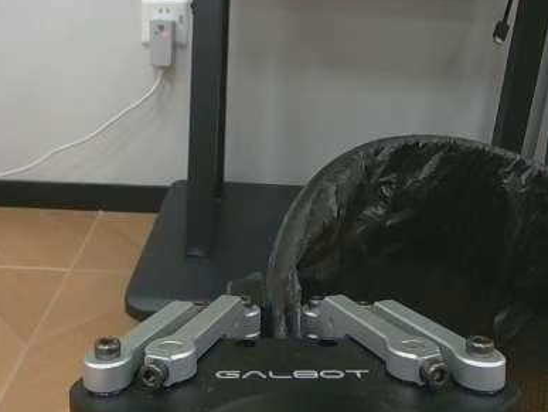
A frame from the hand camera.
depth at point [3, 404] (mm): 669
point [146, 189]–point [293, 187] distance (mm): 302
3D distance between point [330, 47] and point [55, 44] (mm): 520
point [293, 187] z distance from camera (mm): 1107
point [330, 47] distance from viewpoint (mm): 1045
depth at point [55, 44] (mm): 1013
point [223, 135] camera range (mm): 991
